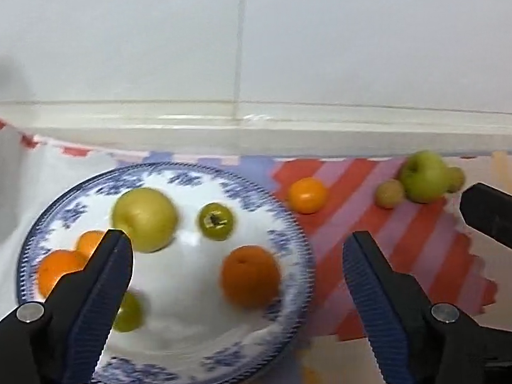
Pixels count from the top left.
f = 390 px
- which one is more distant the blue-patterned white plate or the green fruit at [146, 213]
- the green fruit
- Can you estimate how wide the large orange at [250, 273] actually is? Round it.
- around 0.04 metres
